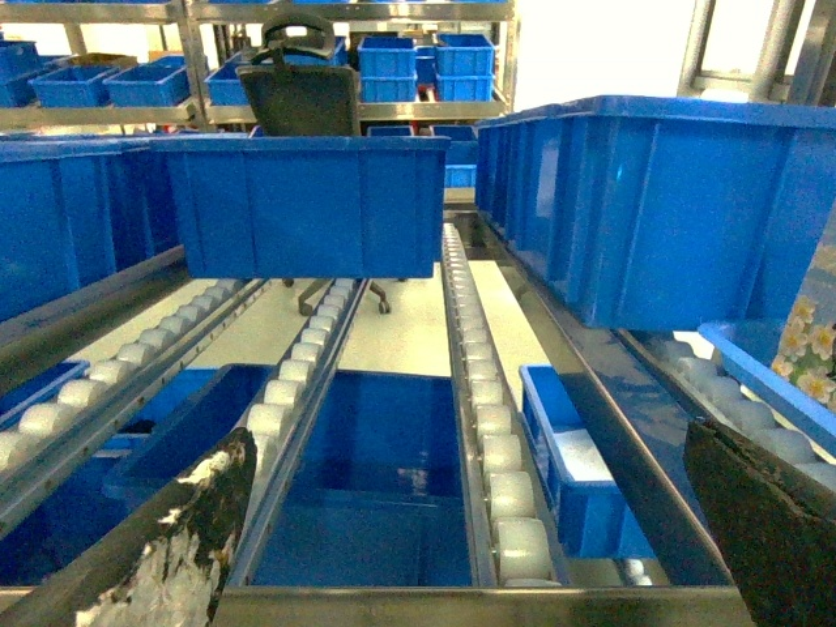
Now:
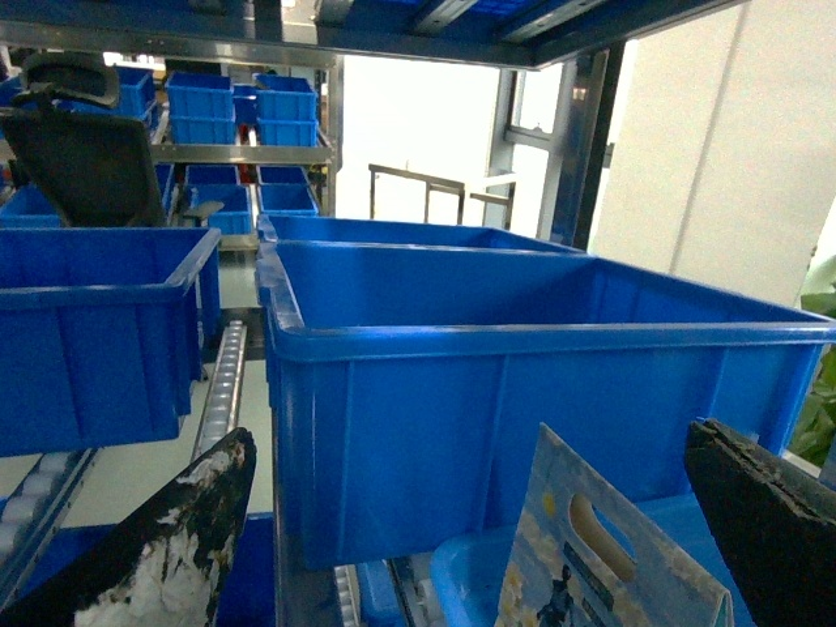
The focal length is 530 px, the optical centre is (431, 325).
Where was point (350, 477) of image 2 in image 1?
[638, 240]
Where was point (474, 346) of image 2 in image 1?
[768, 119]
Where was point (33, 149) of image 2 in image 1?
[265, 99]
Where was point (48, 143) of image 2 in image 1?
[278, 92]
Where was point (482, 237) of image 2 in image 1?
hidden
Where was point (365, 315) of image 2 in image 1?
hidden
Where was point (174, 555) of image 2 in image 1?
on the gripper
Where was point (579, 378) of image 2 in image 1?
out of view
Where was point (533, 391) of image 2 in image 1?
[814, 176]
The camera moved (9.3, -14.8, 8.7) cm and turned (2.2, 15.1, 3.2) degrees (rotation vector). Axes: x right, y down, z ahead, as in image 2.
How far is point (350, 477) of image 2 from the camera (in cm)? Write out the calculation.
Same point in image 1: (638, 240)
Lens distortion: small
With the camera's turn undone = (638, 240) rotated by (-2.2, -15.1, -3.2) degrees = (484, 259)
Parallax in y = 259 - 477 = -218 px
Pixels from centre = 259 - 325 = -66 px
Depth = (focal length * move down - pixels from centre * move ahead) / parallax = (530 * (-14.8) - (-66) * 8.7) / (-218) = (-7844 - (-574.2)) / (-218) = -7269.8 / (-218) = 33.3 cm
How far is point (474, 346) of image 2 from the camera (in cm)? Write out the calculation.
Same point in image 1: (768, 119)
Lens distortion: small
With the camera's turn undone = (768, 119) rotated by (-2.2, -15.1, -3.2) degrees = (584, 151)
Parallax in y = 151 - 346 = -195 px
Pixels from centre = 151 - 325 = -174 px
Depth = (focal length * move down - pixels from centre * move ahead) / parallax = (530 * (-14.8) - (-174) * 8.7) / (-195) = (-7844 - (-1513.8)) / (-195) = -6330.2 / (-195) = 32.5 cm
